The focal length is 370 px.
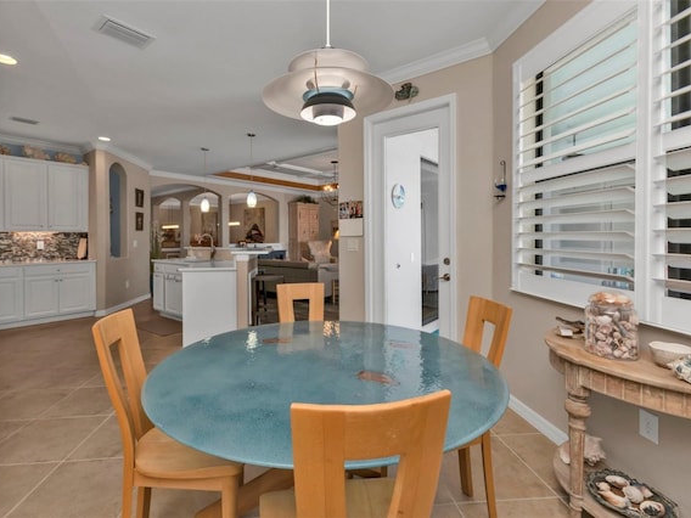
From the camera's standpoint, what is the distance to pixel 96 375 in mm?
3290

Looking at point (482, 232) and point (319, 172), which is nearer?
point (482, 232)

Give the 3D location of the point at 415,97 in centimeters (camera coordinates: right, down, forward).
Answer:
(60, -137, 315)

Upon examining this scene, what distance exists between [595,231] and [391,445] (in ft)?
5.79

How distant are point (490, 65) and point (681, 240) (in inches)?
76.2

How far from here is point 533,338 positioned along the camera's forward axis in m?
2.37

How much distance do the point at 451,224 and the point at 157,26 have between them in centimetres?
258

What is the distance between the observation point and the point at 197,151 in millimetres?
6077

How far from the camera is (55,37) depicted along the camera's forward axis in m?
2.68

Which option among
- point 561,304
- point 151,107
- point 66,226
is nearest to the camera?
point 561,304

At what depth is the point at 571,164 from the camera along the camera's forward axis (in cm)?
204

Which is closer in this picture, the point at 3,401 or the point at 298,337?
the point at 298,337

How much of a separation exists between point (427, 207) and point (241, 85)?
2.31 meters

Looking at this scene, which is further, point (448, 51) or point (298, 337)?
point (448, 51)

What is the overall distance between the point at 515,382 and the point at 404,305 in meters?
1.32

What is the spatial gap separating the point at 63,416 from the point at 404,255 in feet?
9.85

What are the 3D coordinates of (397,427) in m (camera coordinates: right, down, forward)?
(0.09, 0.29, 0.63)

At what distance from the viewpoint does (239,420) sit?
3.06 feet

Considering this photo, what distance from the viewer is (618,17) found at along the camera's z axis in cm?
173

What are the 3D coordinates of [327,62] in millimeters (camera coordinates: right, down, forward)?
(-68, -760, 1424)

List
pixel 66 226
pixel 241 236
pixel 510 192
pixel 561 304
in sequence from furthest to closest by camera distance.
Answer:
pixel 241 236 → pixel 66 226 → pixel 510 192 → pixel 561 304

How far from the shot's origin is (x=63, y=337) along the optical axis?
15.0 ft

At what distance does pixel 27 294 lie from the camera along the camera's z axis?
511 cm
